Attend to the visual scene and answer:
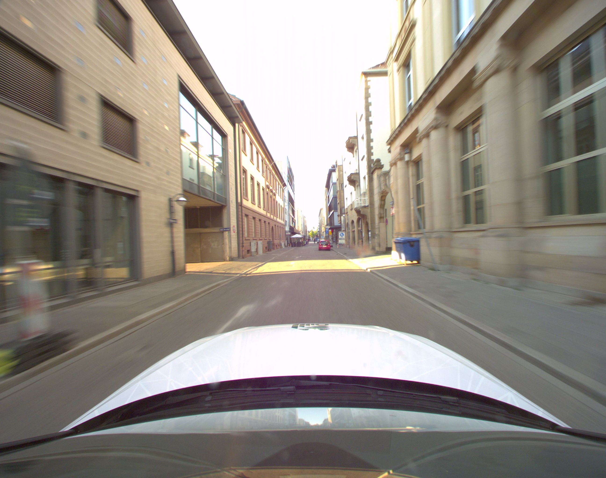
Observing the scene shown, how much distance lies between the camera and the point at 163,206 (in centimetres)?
956

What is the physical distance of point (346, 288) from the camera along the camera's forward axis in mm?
7011

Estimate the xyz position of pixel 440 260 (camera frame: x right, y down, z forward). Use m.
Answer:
(5.21, 0.89, 8.88)

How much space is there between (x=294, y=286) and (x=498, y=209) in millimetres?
6270

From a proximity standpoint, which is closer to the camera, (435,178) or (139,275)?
(139,275)

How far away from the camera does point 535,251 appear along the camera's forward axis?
5453 millimetres

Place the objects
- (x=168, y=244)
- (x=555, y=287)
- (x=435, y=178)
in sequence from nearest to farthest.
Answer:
(x=555, y=287)
(x=435, y=178)
(x=168, y=244)

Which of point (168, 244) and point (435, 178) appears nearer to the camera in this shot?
point (435, 178)

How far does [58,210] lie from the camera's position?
314 inches

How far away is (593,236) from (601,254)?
1.42ft

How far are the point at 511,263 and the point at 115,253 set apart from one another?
12.7 m

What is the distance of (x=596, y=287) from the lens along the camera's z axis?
168 inches

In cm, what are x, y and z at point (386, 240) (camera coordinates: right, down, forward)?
(674, 28, 1919)

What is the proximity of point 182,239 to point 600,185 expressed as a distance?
13.4 meters

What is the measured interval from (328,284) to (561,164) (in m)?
6.52

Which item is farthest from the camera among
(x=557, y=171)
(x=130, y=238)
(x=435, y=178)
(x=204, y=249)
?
(x=204, y=249)

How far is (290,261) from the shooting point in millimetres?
17271

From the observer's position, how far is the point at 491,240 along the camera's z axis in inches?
245

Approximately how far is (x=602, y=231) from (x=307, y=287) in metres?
6.53

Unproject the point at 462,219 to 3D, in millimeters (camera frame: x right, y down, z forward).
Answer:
(5882, -699, 8614)

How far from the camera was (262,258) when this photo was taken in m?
19.9

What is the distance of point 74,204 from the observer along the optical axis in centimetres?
798

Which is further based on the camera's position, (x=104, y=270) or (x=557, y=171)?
(x=104, y=270)
